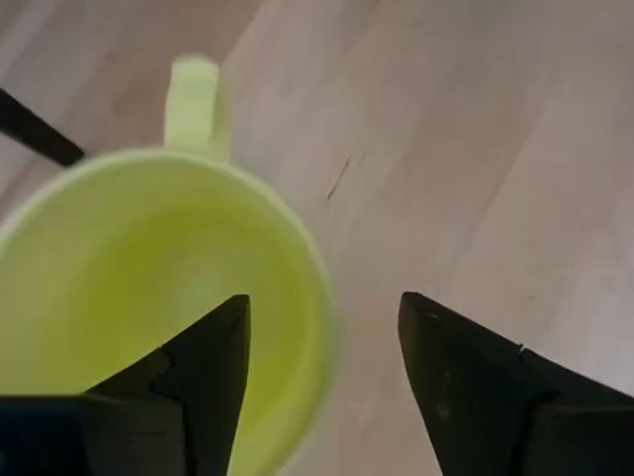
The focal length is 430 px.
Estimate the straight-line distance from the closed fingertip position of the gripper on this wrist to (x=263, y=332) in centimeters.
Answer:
7.7

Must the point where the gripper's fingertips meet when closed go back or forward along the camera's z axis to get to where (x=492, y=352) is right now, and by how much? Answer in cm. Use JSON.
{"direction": "back", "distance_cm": 3.5}

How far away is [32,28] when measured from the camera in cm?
18.6

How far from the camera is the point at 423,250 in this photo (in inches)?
7.79

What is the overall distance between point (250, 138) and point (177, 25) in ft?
0.21

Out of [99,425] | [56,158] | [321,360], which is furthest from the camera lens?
[56,158]

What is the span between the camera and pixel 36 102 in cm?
18.2

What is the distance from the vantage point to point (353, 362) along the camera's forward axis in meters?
0.19

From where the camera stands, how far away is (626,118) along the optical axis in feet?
0.72

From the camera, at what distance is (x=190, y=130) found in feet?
0.37

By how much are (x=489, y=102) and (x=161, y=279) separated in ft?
0.56

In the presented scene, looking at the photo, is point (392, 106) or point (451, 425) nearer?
point (451, 425)

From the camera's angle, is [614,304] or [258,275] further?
[614,304]

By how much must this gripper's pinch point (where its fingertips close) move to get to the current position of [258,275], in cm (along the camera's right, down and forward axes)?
(-2.6, -0.4, 7.2)

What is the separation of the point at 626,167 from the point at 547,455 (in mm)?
210

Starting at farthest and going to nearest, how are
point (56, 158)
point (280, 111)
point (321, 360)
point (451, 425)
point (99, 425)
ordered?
1. point (280, 111)
2. point (56, 158)
3. point (321, 360)
4. point (451, 425)
5. point (99, 425)

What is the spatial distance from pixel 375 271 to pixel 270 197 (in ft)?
0.34

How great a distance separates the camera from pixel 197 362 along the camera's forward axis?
0.223 feet

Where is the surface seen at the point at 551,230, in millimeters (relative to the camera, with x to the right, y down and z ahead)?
(107, -3, 207)

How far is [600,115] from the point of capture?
0.22m

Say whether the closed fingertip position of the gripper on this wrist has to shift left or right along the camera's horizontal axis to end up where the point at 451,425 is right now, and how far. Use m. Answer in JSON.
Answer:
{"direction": "right", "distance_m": 0.023}

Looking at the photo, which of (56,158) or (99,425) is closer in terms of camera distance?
(99,425)

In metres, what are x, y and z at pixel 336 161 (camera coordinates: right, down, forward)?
(0.008, -0.035, 0.197)

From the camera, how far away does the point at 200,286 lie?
0.18 meters

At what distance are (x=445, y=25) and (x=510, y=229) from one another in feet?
0.34

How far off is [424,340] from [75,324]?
101 millimetres

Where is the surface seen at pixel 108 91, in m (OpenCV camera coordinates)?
(-0.095, -0.067, 0.187)
